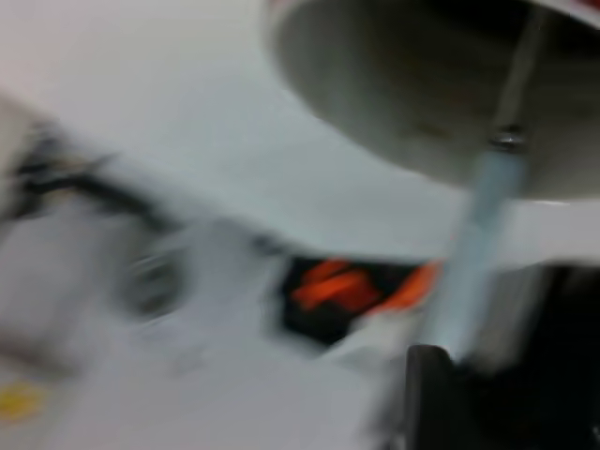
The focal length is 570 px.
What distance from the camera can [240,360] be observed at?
3112mm

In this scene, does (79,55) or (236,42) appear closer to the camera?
(236,42)

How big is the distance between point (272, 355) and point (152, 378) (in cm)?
65.5

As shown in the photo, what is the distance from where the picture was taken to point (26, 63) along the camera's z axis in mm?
552

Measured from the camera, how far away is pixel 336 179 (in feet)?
1.586

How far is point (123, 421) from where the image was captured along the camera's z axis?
307.7 centimetres

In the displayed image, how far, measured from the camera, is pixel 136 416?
10.103ft

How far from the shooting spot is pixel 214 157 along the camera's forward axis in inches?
22.84

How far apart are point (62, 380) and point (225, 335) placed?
0.894 m

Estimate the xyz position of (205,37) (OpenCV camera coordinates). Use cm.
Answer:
(-5.3, -11.5, 34.3)

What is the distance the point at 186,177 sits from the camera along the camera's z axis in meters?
0.723

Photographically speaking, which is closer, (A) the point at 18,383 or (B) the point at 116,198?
(B) the point at 116,198

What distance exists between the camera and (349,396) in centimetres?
310.2

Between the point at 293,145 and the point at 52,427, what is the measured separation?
3131 mm

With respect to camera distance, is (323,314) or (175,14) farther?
(323,314)

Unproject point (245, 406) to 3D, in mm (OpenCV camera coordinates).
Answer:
(-268, 954, 3090)

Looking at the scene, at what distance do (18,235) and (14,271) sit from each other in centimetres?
19.5

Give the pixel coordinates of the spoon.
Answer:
[483, 235]
